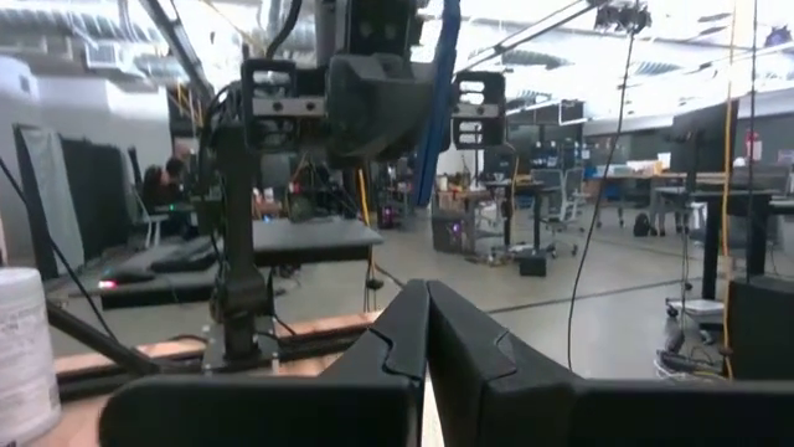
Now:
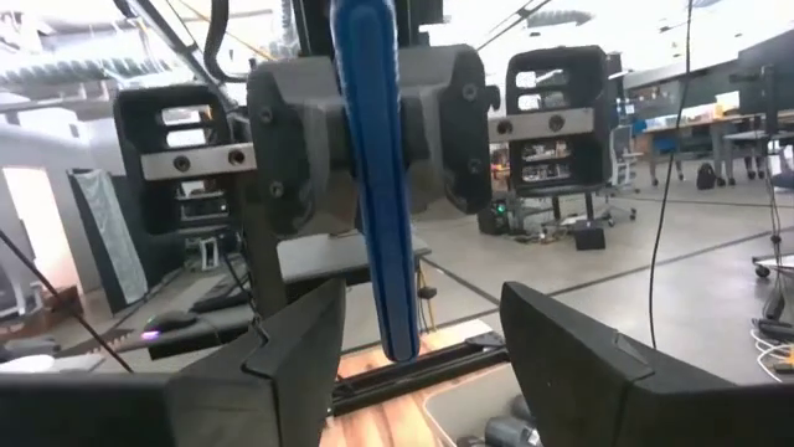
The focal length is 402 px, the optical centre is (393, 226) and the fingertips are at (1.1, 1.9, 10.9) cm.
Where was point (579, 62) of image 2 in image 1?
[490, 77]
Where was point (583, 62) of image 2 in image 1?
[492, 77]
